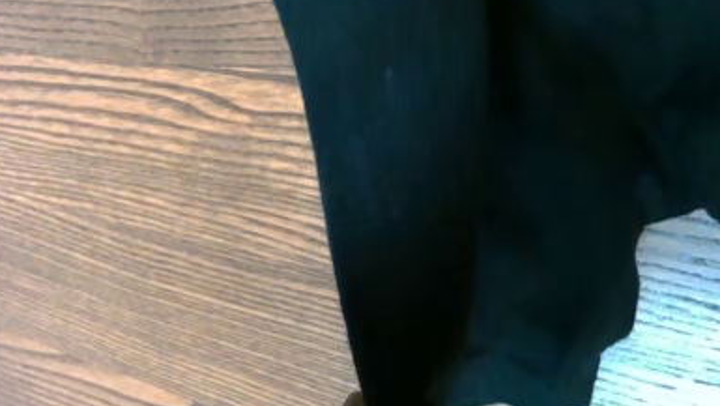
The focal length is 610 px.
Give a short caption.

Dark fabric-like item over wood grain

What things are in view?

dark cloth-like item, wood-grain surface

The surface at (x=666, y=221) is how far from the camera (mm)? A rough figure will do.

164 mm

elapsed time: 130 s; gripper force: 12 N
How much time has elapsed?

130 s

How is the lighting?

The lower right is bright and washed out, while the dark item shows little detail.

